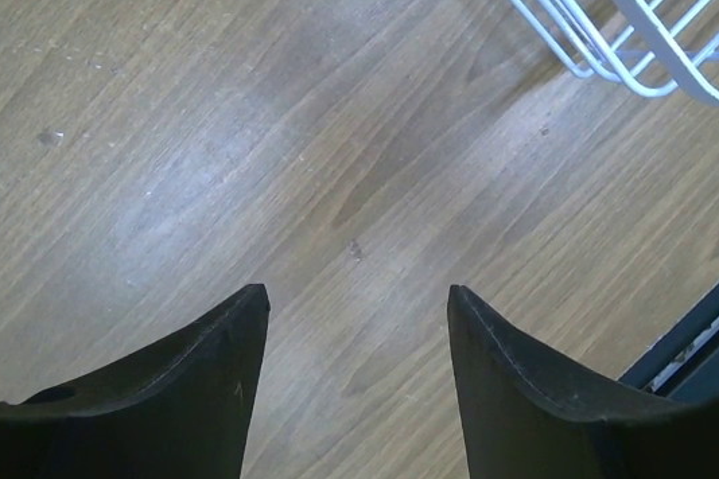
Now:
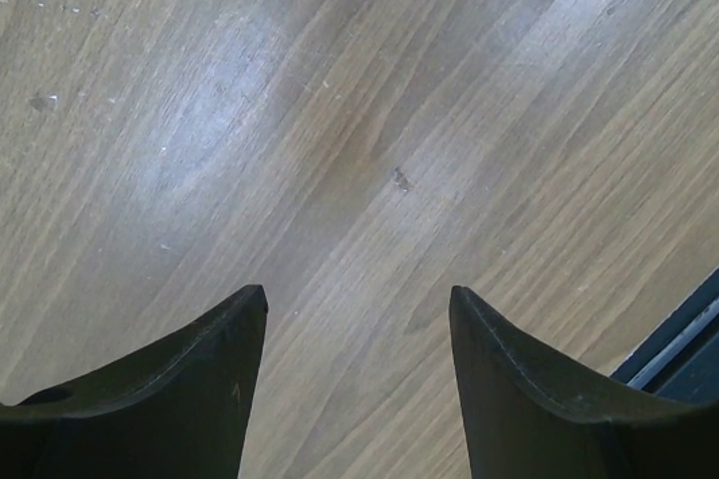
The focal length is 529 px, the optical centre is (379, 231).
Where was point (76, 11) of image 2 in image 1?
[98, 67]
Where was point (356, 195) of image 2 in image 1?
[314, 258]
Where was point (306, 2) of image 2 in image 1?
[295, 89]
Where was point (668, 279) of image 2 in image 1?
hidden
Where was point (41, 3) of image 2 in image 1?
[69, 56]
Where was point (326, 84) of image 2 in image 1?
[301, 157]
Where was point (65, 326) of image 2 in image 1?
[15, 348]
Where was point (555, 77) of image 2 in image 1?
[496, 179]
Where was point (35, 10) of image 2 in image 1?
[63, 61]
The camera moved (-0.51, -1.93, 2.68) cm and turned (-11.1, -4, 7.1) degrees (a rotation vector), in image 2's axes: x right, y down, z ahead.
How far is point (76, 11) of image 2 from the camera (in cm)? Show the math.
Same point in image 1: (98, 67)
Lens distortion: small
With the camera's turn undone = (98, 67) rotated by (11.1, 4, -7.1) degrees = (100, -9)
Parallax in x = 100 - 76 = 24 px
Pixels from centre = 100 - 379 = -279 px
Depth = (focal length * move right - pixels from centre * move ahead) / parallax = (529 * (-0.51) - (-279) * 2.68) / 24 = (-269.79 - (-747.72)) / 24 = 477.93 / 24 = 19.9 cm
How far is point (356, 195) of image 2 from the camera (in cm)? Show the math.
Same point in image 1: (314, 258)
Lens distortion: small
With the camera's turn undone = (314, 258) rotated by (11.1, 4, -7.1) degrees = (348, 161)
Parallax in y = 161 - 195 = -34 px
Pixels from centre = 161 - 231 = -70 px
Depth = (focal length * move down - pixels from centre * move ahead) / parallax = (529 * (-1.93) - (-70) * 2.68) / (-34) = (-1020.97 - (-187.6)) / (-34) = -833.37 / (-34) = 24.5 cm
